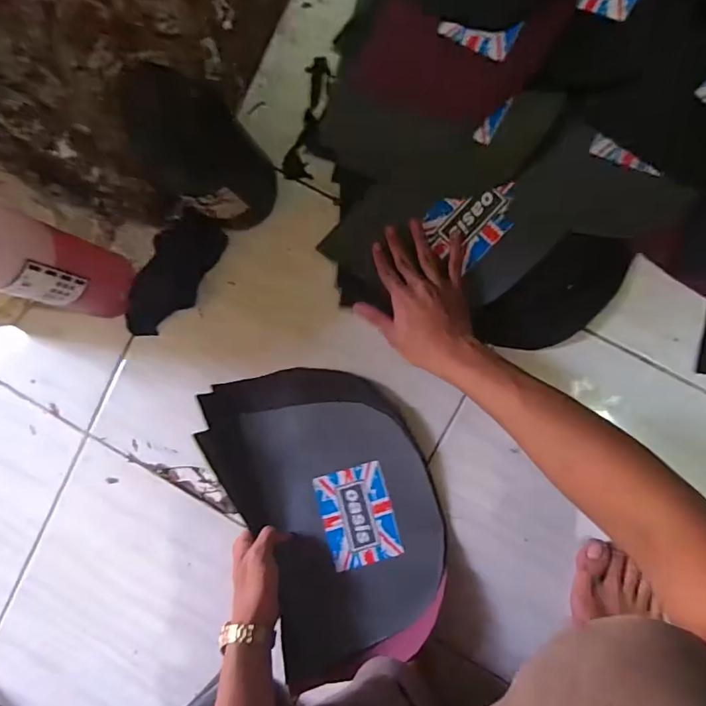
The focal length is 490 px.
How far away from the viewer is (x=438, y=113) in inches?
23.27

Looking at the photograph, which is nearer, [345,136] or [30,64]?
[30,64]

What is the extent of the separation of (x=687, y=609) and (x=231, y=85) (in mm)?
661

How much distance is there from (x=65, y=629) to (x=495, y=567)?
579mm

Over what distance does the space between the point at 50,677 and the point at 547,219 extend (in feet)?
2.84

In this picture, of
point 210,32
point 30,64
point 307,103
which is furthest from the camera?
point 307,103

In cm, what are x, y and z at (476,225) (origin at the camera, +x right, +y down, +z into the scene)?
(14.3, -13.7, 57.5)

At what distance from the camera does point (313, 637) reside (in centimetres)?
52.7

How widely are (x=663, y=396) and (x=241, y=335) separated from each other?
1.603 feet

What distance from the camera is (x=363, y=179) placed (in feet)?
1.97

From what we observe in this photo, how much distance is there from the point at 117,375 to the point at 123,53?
1.133ft

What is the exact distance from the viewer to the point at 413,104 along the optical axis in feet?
1.95

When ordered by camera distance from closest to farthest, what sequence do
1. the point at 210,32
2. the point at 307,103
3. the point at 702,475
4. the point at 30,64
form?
the point at 30,64 < the point at 702,475 < the point at 210,32 < the point at 307,103

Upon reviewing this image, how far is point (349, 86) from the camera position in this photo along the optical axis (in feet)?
2.02

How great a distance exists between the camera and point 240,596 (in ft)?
1.61

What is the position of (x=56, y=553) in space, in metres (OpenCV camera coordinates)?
(-0.390, 0.272, 0.654)

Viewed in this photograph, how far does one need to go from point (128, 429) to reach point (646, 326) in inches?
24.97

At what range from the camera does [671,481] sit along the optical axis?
32.7cm

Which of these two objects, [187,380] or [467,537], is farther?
[187,380]

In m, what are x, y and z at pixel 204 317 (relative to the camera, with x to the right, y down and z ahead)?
(-0.178, -0.035, 0.637)

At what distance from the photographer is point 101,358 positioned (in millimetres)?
661

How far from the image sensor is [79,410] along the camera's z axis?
26.10 inches

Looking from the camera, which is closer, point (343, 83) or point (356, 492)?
point (356, 492)
